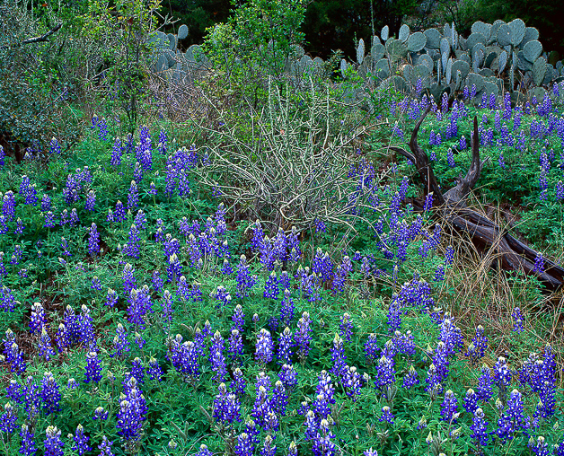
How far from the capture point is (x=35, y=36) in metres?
6.57

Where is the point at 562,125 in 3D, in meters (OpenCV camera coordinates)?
(3.65, -1.34, 6.87)

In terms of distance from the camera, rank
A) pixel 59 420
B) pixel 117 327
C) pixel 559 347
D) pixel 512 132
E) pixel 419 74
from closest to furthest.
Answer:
pixel 59 420 < pixel 117 327 < pixel 559 347 < pixel 512 132 < pixel 419 74

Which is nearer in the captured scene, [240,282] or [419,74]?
[240,282]

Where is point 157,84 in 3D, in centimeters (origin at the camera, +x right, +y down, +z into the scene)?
(-174, -201, 762)

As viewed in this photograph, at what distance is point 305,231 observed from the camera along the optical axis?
15.1 feet

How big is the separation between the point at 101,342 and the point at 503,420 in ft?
7.17

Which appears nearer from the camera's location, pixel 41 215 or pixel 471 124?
pixel 41 215

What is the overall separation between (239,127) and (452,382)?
11.3 ft

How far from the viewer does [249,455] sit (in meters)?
2.13

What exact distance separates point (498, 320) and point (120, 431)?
2.82 m

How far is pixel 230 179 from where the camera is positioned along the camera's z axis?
5202mm

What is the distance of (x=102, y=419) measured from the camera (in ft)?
7.89

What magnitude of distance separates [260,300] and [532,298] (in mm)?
2377

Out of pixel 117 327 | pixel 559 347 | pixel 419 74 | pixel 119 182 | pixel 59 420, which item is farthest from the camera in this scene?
pixel 419 74

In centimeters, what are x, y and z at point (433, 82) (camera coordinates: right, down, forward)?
(261, -252, 920)

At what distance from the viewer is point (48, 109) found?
17.7 feet

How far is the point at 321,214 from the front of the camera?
4.35 meters

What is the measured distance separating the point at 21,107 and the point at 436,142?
470 centimetres

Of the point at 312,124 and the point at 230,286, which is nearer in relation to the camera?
the point at 230,286

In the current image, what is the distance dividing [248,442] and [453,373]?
1252 millimetres

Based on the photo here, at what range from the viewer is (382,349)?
2.97 metres

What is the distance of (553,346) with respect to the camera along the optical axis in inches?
148
